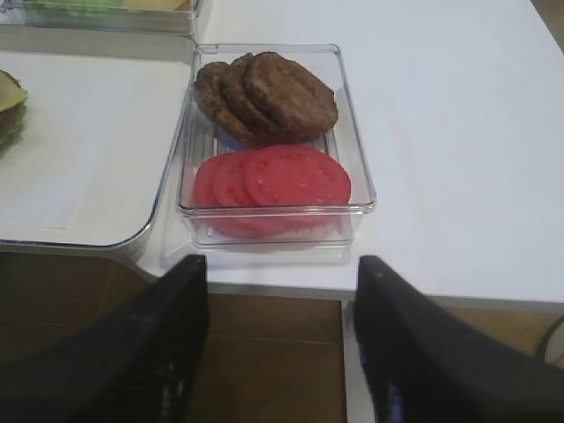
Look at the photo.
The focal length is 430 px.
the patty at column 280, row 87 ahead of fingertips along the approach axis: 26.3 centimeters
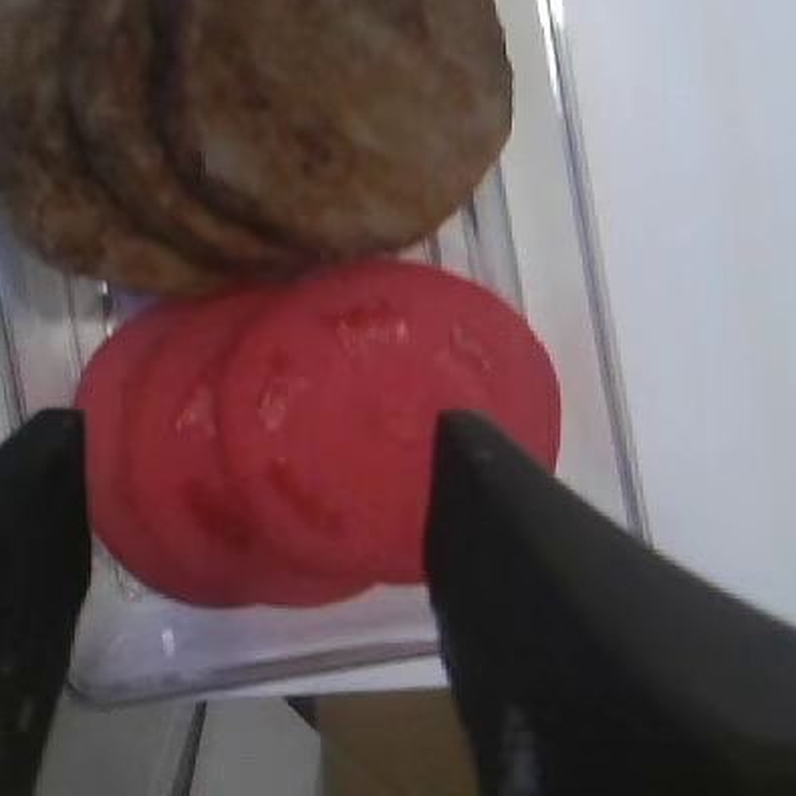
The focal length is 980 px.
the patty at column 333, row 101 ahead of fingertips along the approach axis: 10.9 centimeters
